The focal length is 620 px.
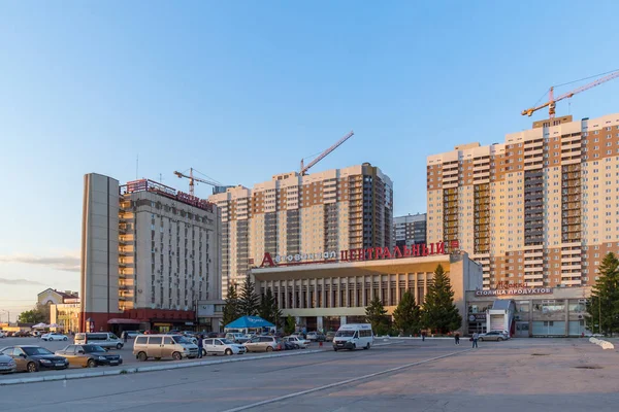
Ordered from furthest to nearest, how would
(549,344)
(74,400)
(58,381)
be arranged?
(549,344) > (58,381) > (74,400)

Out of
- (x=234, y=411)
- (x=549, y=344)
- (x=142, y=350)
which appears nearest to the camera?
(x=234, y=411)

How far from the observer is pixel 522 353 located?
1775 inches

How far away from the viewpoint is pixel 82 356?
119ft

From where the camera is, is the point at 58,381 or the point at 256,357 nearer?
the point at 58,381

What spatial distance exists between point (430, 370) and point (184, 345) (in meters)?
18.9

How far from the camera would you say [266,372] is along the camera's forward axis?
101 ft

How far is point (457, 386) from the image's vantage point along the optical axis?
22453 millimetres

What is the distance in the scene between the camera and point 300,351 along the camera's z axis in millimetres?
50625

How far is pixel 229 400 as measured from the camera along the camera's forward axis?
19.4 metres

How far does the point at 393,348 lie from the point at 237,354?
51.5 ft

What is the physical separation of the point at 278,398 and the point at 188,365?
18.0 m

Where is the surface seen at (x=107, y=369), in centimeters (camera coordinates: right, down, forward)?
(-1065, 863, 3297)

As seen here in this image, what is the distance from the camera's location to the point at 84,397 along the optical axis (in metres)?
21.0

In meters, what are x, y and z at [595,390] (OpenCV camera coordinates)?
(9.47, 6.13, 20.66)

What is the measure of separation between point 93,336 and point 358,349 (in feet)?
86.3

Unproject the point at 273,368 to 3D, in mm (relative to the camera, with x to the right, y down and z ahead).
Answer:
(-1922, 8775, 33719)

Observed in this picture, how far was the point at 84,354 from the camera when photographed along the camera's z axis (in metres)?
36.5

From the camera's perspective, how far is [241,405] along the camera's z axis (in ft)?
59.7

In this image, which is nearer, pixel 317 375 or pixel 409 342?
pixel 317 375

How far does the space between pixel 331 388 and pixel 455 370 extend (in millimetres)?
10162

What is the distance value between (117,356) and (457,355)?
74.6 feet

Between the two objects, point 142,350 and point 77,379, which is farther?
point 142,350
